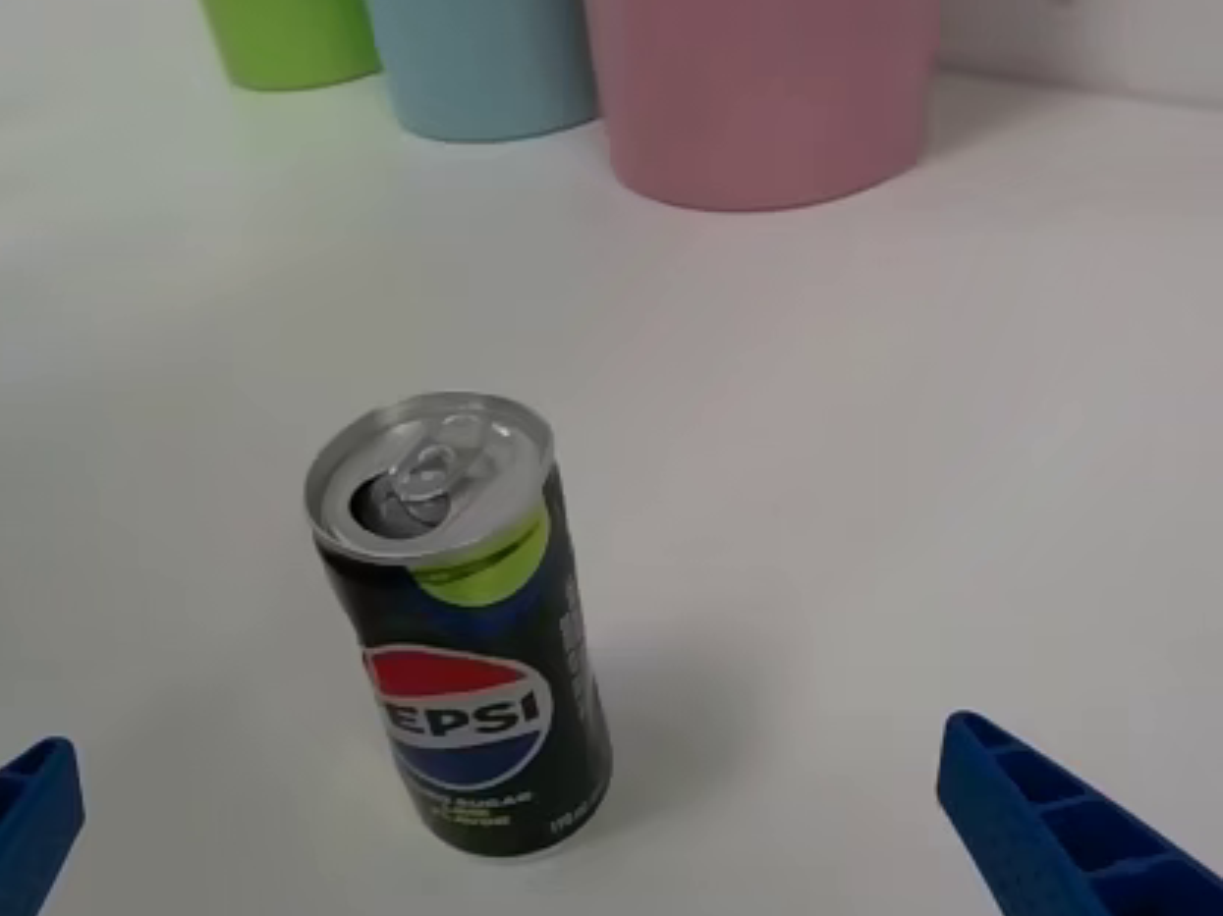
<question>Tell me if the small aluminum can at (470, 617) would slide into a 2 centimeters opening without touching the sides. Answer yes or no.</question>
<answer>no</answer>
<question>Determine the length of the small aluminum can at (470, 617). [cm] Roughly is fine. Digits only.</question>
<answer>11</answer>
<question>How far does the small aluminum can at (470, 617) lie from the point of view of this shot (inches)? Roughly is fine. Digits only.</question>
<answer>9</answer>
